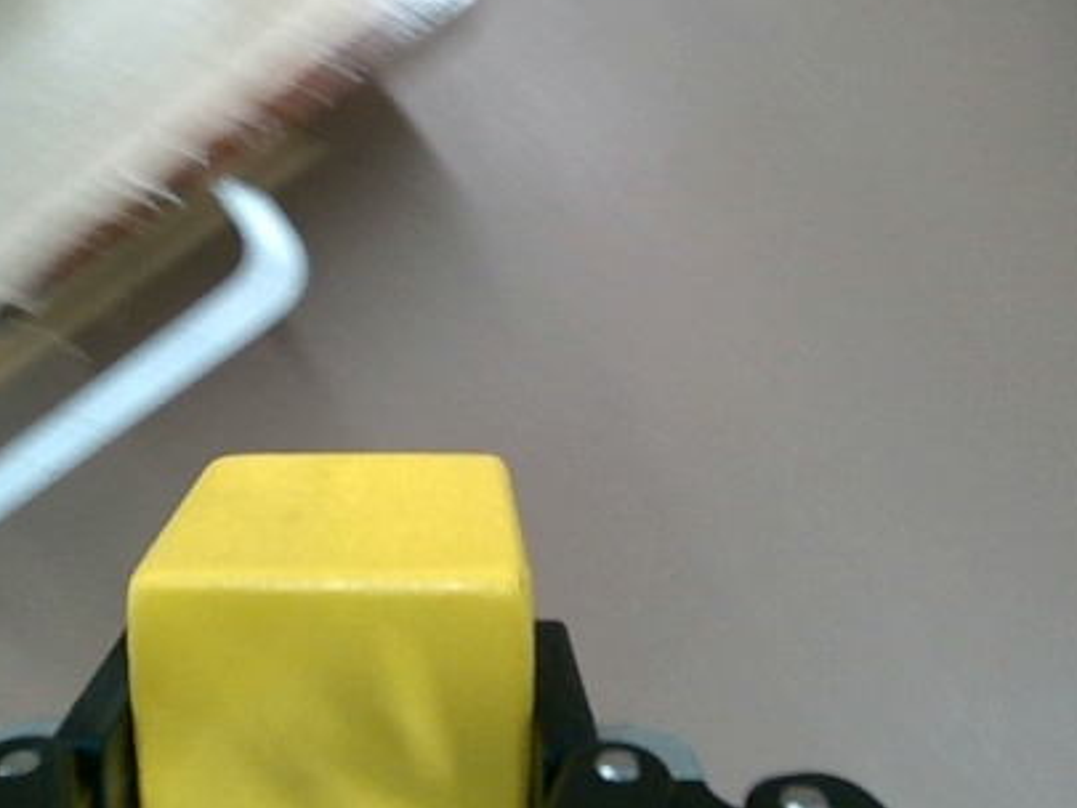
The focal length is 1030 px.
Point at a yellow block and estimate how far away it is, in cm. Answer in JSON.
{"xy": [328, 604], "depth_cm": 12.4}
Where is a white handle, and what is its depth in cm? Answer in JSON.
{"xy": [259, 296], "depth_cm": 28.7}
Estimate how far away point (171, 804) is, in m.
0.128
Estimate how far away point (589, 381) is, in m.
0.430
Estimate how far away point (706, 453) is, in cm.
43.1
